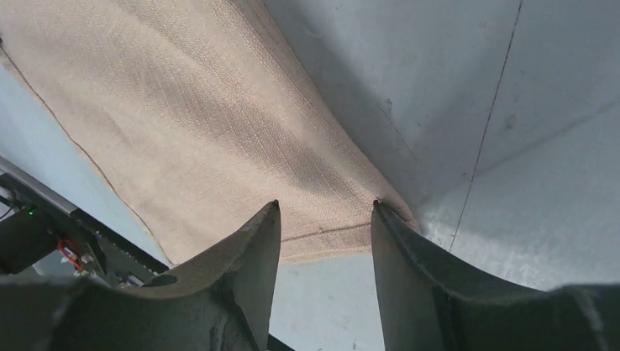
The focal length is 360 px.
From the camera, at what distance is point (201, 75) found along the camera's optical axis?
0.543 ft

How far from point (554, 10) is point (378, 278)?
0.314ft

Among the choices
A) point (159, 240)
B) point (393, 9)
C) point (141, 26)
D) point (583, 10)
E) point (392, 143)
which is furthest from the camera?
point (159, 240)

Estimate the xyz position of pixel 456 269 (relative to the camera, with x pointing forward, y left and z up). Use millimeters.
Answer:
(80, -33, -21)

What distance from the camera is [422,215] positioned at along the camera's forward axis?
0.142 m

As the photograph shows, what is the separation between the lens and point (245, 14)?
13.3 centimetres

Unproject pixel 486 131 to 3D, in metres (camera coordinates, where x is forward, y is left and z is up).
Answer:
(0.110, -0.055, 0.014)

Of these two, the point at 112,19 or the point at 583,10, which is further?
the point at 112,19

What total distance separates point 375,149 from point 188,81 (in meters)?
0.096

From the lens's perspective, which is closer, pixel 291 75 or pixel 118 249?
pixel 291 75

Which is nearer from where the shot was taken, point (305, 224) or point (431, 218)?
point (431, 218)

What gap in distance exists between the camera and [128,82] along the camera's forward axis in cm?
20.3

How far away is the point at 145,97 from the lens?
202 mm

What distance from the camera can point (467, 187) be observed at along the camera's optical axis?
0.408ft

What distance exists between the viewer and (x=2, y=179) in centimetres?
47.1

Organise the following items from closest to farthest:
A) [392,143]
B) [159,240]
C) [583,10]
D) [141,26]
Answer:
1. [583,10]
2. [392,143]
3. [141,26]
4. [159,240]

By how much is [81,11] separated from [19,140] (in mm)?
273

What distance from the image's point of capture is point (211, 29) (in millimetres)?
147

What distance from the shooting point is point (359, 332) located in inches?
8.51

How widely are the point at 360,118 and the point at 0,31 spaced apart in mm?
290

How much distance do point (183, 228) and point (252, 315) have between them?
20.1 cm

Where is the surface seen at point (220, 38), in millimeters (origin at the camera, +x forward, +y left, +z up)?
(146, 36, 55)

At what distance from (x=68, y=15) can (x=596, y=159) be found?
0.838 feet
